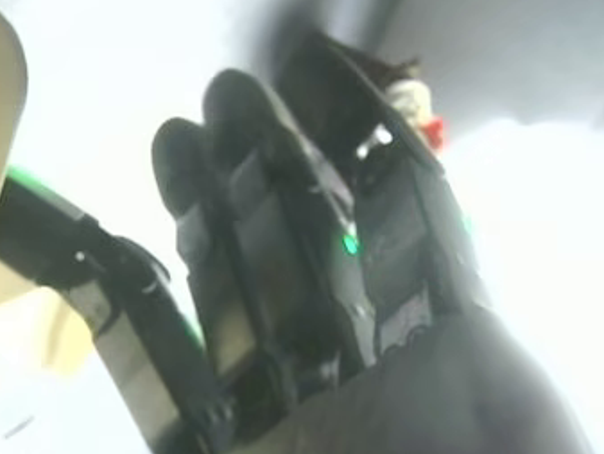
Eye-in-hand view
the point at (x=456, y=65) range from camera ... 36 centimeters.
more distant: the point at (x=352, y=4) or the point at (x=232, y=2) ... The point at (x=352, y=4).
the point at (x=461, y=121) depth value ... 37 centimeters.
